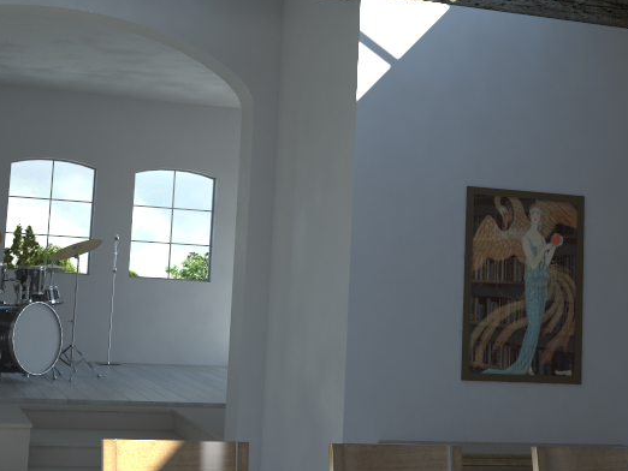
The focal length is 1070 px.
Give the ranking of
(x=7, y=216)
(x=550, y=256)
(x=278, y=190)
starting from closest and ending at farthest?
(x=550, y=256) → (x=278, y=190) → (x=7, y=216)

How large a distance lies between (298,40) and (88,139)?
217 inches

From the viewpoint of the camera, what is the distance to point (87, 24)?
27.2ft

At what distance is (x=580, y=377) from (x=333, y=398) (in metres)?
1.42

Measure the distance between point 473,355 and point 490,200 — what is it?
0.85 m

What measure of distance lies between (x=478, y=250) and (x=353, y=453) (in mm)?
2606

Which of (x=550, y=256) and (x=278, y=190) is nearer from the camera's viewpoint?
(x=550, y=256)

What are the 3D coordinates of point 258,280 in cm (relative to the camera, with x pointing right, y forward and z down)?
(-36, 684, 29)

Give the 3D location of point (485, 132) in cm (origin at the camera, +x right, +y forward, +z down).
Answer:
(94, 601, -57)

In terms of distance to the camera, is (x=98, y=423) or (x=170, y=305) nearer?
(x=98, y=423)

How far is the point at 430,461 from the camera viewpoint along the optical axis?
366 centimetres

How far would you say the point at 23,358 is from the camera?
897cm

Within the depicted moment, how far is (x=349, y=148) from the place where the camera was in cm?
579

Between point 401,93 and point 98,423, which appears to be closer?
point 401,93

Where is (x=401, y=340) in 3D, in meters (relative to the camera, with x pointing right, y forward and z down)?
(0.45, 5.79, 0.55)

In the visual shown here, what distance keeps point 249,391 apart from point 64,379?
333cm

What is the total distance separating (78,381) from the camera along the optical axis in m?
9.45

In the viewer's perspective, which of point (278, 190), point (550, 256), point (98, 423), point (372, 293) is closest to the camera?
point (372, 293)

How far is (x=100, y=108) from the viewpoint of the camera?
38.2 ft

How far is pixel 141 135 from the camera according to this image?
38.7ft

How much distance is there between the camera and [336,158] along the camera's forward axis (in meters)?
5.96

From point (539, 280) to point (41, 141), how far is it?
688 cm

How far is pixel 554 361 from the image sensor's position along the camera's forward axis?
612 cm
